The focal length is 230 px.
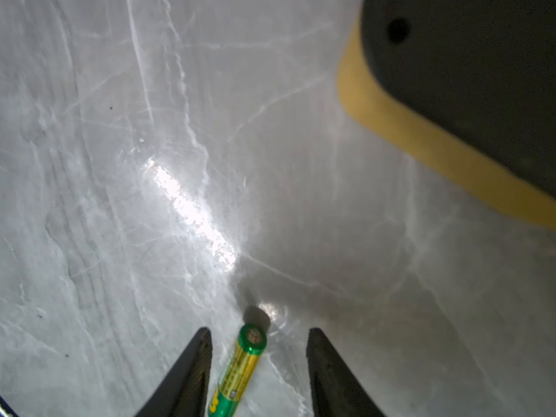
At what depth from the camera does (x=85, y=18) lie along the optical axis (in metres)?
0.093

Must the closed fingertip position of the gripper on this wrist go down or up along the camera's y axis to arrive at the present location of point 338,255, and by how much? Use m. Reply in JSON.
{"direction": "up", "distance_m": 0.031}

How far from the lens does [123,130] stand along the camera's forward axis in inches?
3.96

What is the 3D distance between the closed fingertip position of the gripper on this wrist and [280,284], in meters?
0.024

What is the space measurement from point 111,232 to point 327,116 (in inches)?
4.47

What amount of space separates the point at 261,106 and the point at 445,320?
11.4 cm

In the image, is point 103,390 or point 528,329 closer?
point 528,329

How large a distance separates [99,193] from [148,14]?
0.252ft

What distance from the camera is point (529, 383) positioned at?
11.0cm

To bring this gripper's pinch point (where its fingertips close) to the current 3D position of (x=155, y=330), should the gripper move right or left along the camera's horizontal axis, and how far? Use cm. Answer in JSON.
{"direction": "left", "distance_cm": 5.8}

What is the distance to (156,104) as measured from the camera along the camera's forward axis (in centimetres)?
9.7

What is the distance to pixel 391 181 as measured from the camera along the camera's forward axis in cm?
9.7

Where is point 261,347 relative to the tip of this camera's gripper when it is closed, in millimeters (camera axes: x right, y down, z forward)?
(0, 10, 15)

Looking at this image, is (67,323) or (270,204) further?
(67,323)

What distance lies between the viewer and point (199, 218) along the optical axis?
10.6 centimetres

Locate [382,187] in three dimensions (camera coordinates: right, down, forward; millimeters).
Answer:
(41, -8, 98)

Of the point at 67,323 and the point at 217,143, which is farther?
the point at 67,323

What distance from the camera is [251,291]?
0.111 m

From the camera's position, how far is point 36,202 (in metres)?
0.111

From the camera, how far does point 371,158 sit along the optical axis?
96 millimetres

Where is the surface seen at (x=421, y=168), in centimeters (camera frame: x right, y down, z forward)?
(5.5, -1.4, 9.5)

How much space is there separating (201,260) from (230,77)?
7.7 centimetres

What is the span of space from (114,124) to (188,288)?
0.262 feet

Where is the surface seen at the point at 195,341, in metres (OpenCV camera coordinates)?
(-0.030, 0.044, 0.082)

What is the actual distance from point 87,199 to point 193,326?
0.263 feet
